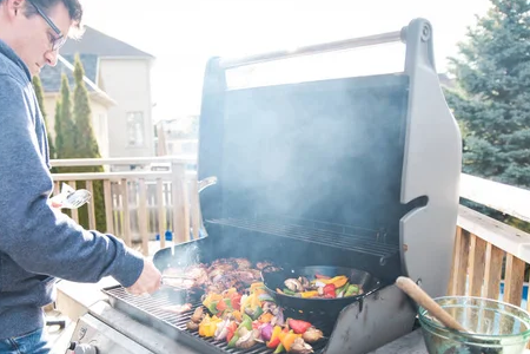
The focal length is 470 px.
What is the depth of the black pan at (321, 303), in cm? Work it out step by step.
Edge pixels: (272, 294), (380, 285)
Actual span across the line of sight ≈ 32.6 cm
Span in the image = √((380 - 272)² + (294 - 285)²) = 108 px
Distance from the camera = focal length × actual span / span in the image = 470 × 32.6 / 108 = 141.9 cm
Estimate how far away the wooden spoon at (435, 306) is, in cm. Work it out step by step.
Edge pixels: (399, 276), (463, 332)
Actual span across the line of sight ≈ 20.5 cm
Span in the image = √((463 - 399)² + (332 - 276)²) = 85 px
Distance from the camera = focal length × actual span / span in the image = 470 × 20.5 / 85 = 113.4 cm
